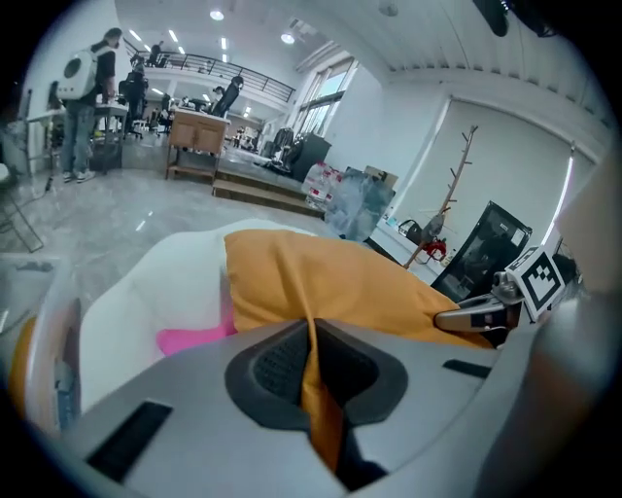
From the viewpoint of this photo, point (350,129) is 2.468 m away.
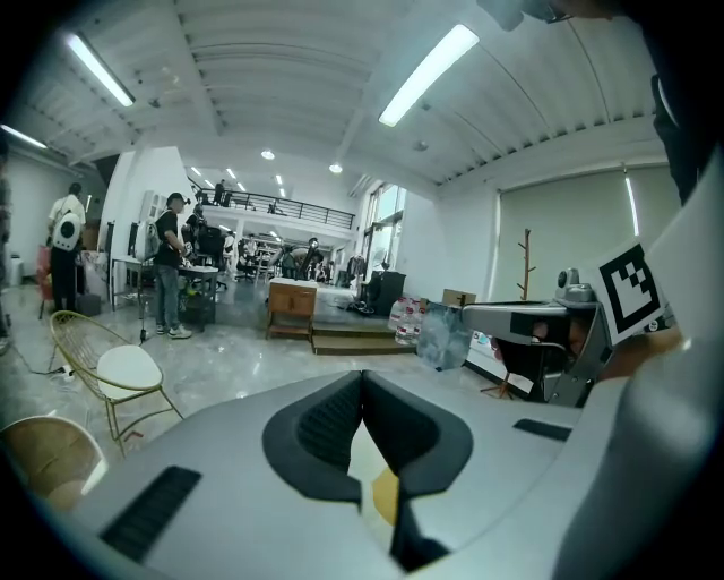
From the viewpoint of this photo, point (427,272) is 3.173 m away.
